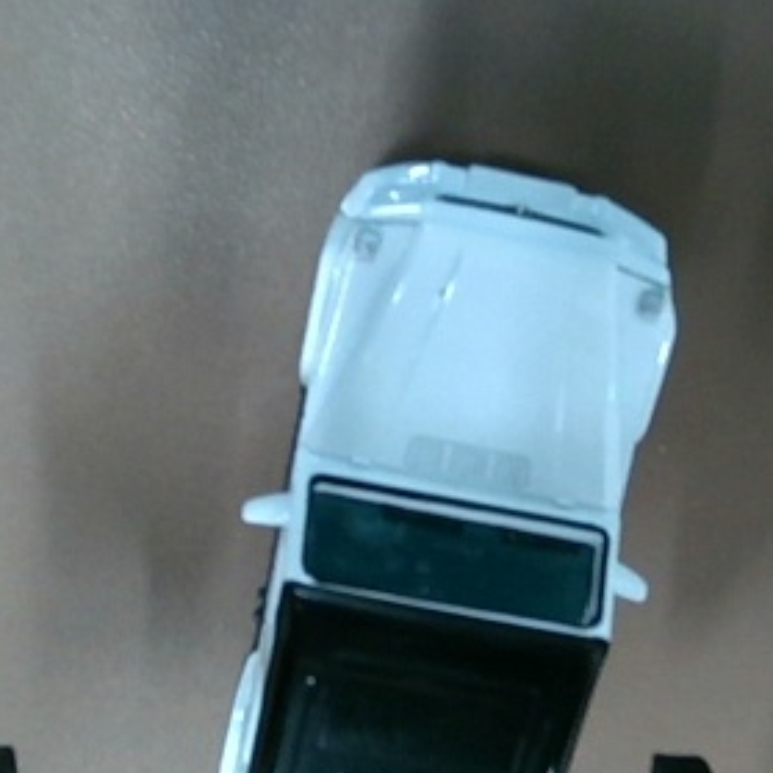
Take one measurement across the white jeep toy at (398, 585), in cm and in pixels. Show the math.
True span ≈ 4.3 cm
Endpoints: (272, 567), (615, 618)
Apparent span = sqrt((615 - 272)^2 + (618 - 567)^2) = 347 px
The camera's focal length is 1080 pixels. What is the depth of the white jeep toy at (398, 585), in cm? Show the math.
Distance = focal length * true span / apparent span = 1080 * 4.3 / 347 = 13.4 cm
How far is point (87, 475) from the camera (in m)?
0.185
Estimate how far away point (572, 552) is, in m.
0.135
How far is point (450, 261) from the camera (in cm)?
14.3
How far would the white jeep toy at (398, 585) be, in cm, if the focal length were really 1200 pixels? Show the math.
Distance = focal length * true span / apparent span = 1200 * 4.3 / 347 = 14.9 cm
